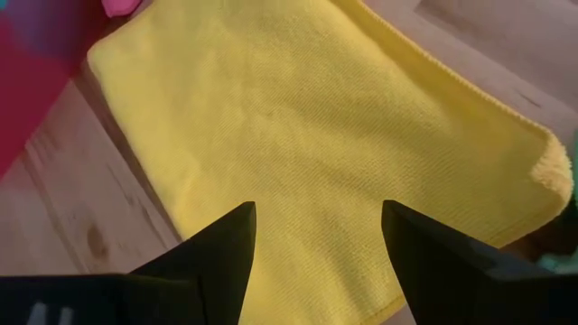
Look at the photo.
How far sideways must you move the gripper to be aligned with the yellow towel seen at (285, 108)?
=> 1.6 cm left, more or less.
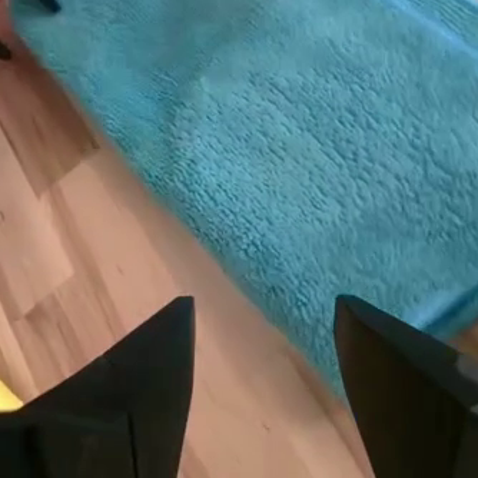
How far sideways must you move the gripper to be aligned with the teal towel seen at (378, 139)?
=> 5.2 cm right, more or less.
